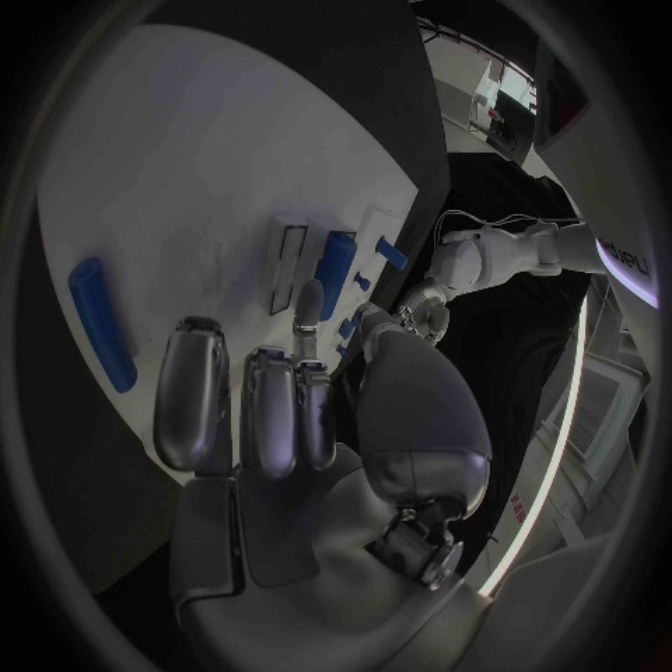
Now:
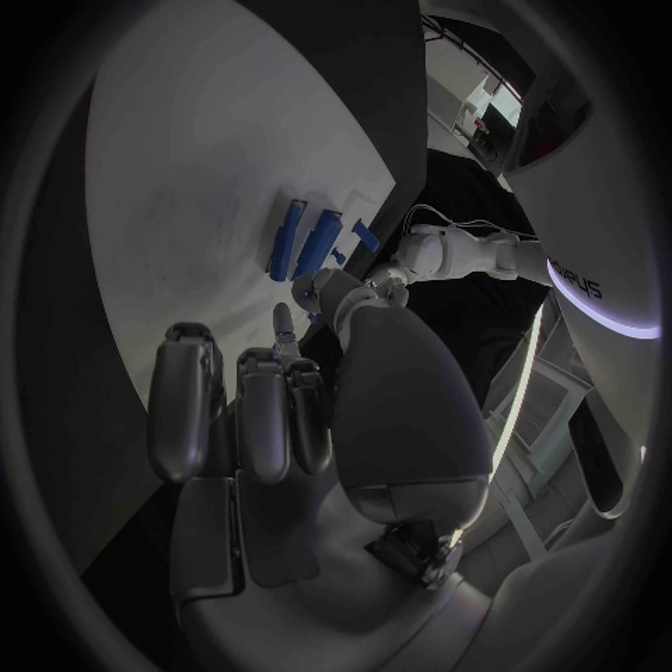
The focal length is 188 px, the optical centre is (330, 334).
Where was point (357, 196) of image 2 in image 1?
[375, 211]
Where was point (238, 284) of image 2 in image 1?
[243, 330]
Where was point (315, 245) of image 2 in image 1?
[329, 274]
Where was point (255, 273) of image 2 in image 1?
[261, 318]
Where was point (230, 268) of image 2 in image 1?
[228, 315]
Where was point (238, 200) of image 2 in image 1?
[220, 240]
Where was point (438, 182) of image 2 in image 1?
[463, 185]
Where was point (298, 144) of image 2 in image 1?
[285, 161]
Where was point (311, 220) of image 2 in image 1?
[318, 247]
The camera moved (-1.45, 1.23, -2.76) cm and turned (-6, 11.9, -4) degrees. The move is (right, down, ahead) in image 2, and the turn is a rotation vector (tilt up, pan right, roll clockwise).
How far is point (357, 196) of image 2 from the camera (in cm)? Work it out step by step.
Match in image 1: (375, 211)
Lens distortion: too large to triangulate
Depth: about 21.3 cm
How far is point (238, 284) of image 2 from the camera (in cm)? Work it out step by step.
Match in image 1: (243, 330)
Lens distortion: too large to triangulate
Depth: about 14.3 cm
